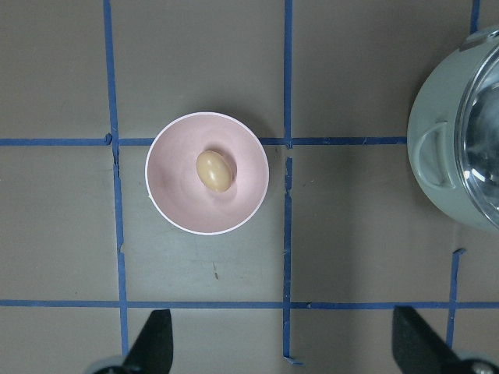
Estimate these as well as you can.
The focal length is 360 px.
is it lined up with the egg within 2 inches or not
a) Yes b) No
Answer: b
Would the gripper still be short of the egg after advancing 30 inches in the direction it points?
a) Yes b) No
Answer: b
